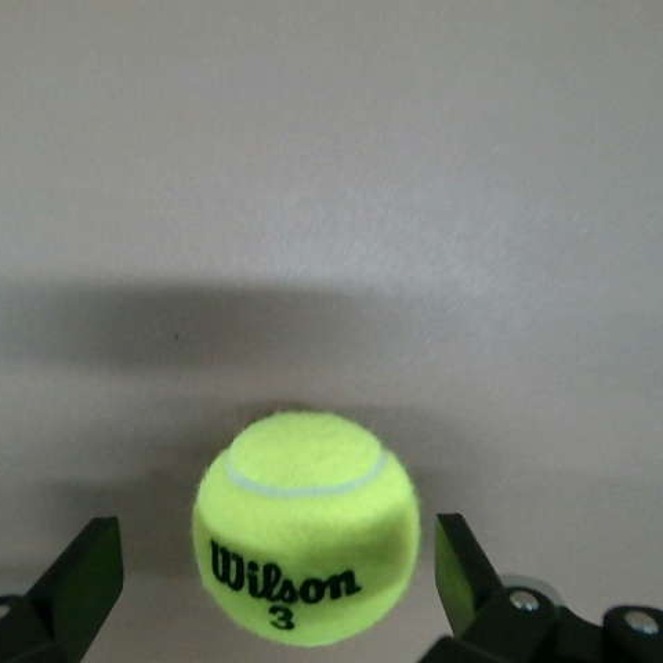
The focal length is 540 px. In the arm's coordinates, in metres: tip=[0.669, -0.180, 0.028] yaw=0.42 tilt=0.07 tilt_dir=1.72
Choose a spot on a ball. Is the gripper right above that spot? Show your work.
Ball: pixel (307, 532)
Where the gripper would land: (278, 528)
Gap right in the picture ≈ 0.008 m
Gap up in the picture ≈ 0.011 m
Picture right, in the arm's axes = (cos(yaw), sin(yaw)) = (cos(0.42), sin(0.42)) = (0.913, 0.408)
Picture up, in the arm's axes = (-sin(yaw), cos(yaw)) = (-0.408, 0.913)
Move = gap right * picture right + gap up * picture up = 0.008 * (0.913, 0.408) + 0.011 * (-0.408, 0.913) = (0.003, 0.013) m
New position = tip + move = (0.669, -0.180) + (0.003, 0.013) = (0.672, -0.167) m
Distance to move = sqrt(0.003^2 + 0.013^2) = 0.013 m
Lined up (within 0.02 m)? 0.013 < 0.02, so yes
